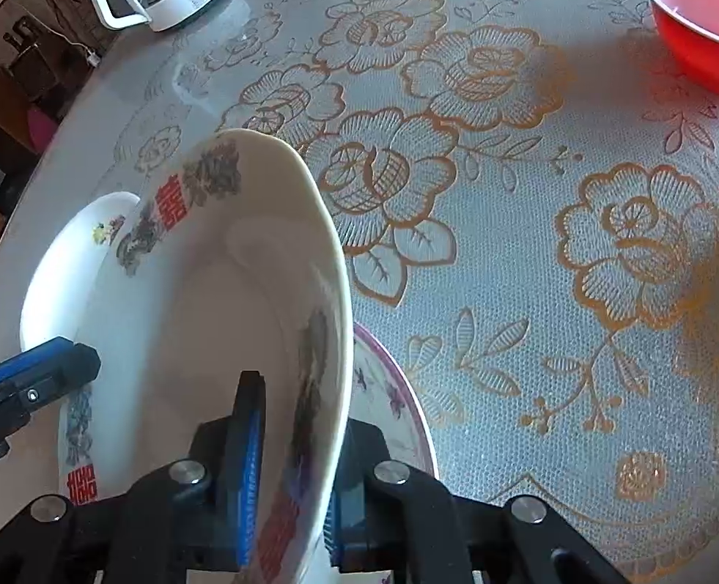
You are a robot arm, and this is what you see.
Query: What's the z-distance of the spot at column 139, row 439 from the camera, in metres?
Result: Approx. 0.163 m.
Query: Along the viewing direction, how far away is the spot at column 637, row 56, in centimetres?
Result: Approx. 21.8 cm.
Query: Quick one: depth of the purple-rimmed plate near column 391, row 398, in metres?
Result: Approx. 0.162 m.
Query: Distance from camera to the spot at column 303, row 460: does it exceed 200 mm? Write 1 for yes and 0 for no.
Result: 0
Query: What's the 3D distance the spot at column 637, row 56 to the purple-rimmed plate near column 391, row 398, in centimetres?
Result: Approx. 25.5 cm.
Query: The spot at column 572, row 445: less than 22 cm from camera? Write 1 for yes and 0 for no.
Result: 1
